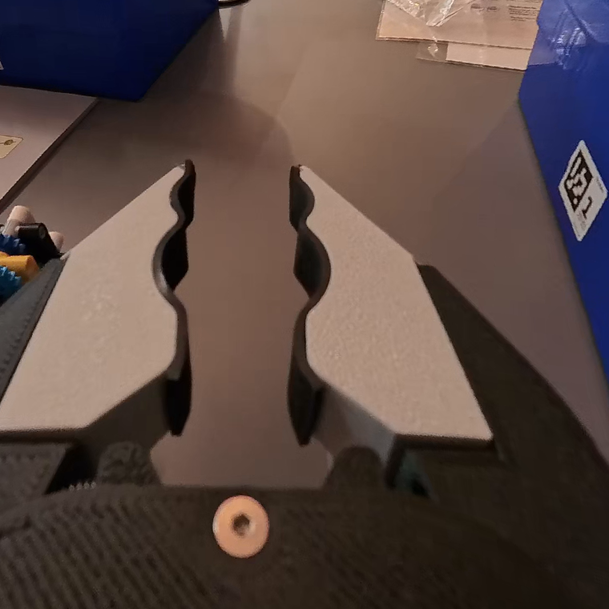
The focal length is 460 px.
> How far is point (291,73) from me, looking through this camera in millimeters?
330 mm
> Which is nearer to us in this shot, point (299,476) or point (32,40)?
Point (299,476)
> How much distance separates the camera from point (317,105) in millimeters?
307 mm
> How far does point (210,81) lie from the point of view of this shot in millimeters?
320 mm
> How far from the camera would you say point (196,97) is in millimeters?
307 mm
